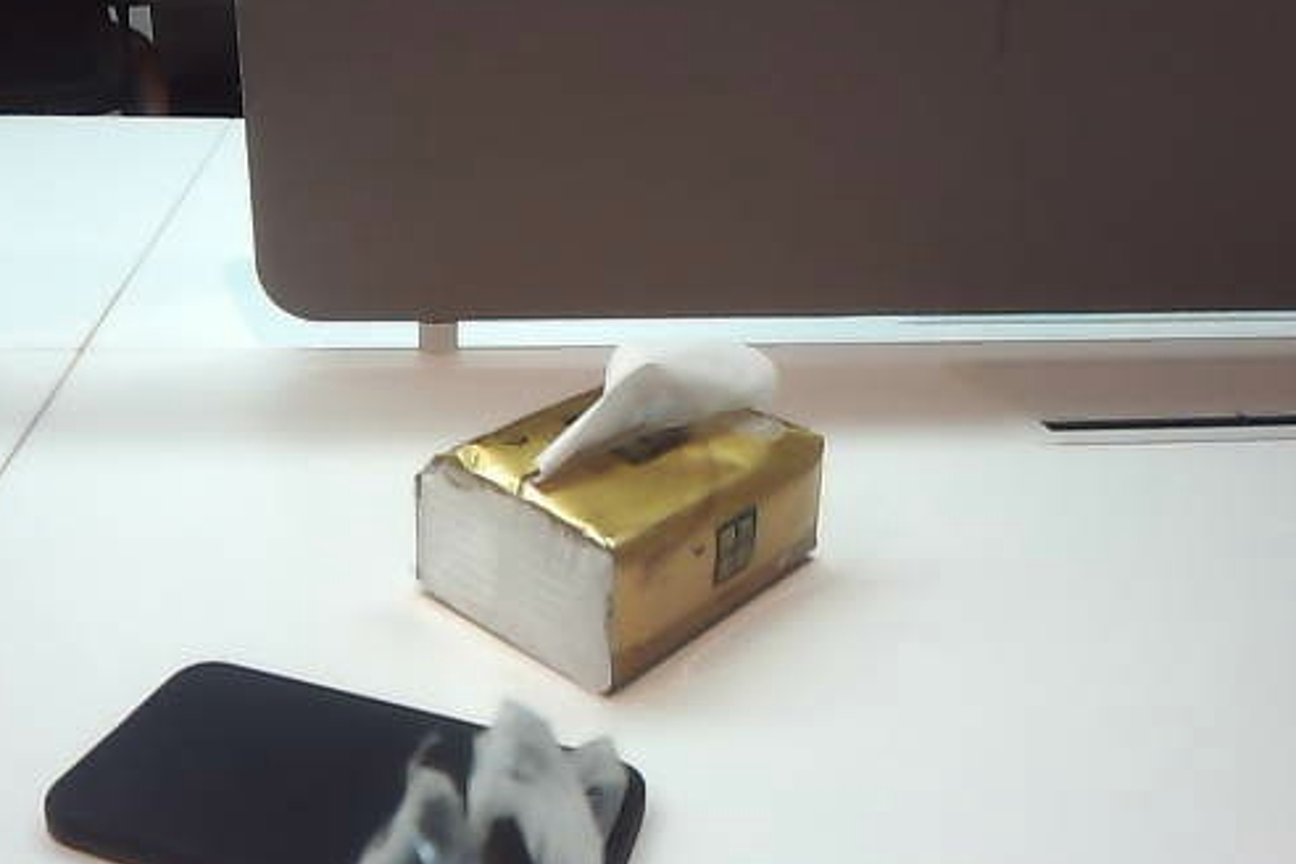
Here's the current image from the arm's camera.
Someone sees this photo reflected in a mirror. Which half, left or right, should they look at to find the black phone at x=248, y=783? Right
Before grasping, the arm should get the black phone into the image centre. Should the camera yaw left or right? Left
